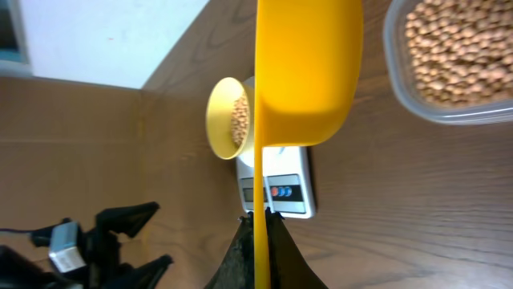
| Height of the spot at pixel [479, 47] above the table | 42 millimetres |
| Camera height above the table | 285 millimetres |
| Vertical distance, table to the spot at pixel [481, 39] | 43 millimetres |
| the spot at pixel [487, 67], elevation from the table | 52 millimetres |
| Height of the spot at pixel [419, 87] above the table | 58 millimetres |
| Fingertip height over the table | 227 millimetres |
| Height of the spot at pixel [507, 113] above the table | 71 millimetres |
